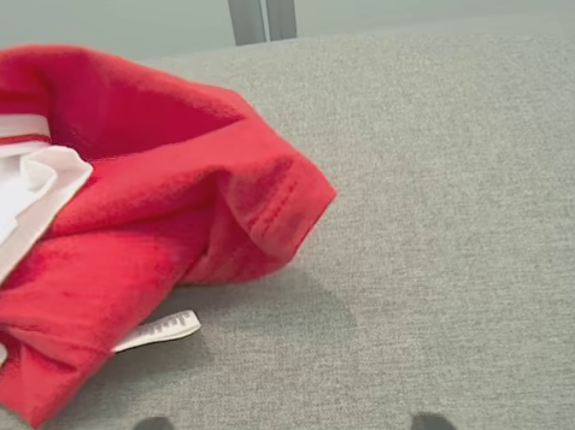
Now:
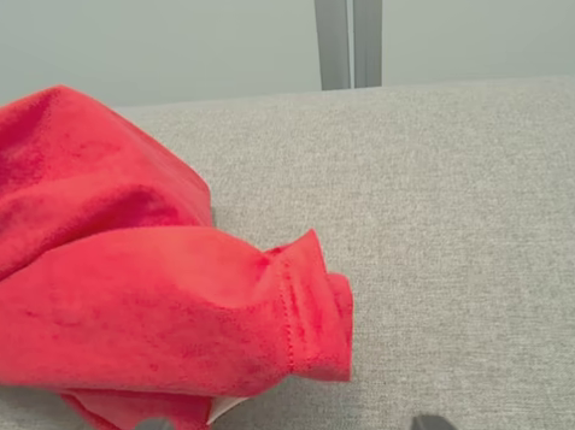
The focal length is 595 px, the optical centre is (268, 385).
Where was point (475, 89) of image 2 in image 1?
[377, 34]
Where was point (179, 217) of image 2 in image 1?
moved
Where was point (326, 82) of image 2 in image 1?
[238, 37]
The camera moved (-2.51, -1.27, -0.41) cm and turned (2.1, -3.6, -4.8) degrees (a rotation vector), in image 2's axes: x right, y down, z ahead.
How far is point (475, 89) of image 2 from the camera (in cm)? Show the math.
Same point in image 1: (377, 34)
Lens distortion: small
Without the rotation = (377, 34) rotated by (-2.1, 3.6, 4.8) degrees = (442, 70)
Parallax in x = 442 − 475 = -33 px
Pixels from centre = 442 − 268 = 174 px
Depth = (focal length × move right − pixels from centre × move ahead) ÷ parallax = (595 × (-2.51) − 174 × (-0.41)) ÷ (-33) = (-1493.45 − (-71.34)) ÷ (-33) = -1422.11 ÷ (-33) = 43.1 cm
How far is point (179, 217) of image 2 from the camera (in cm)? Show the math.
Same point in image 1: it moved, so can't triangulate
Depth by eye ≈ 22.6 cm
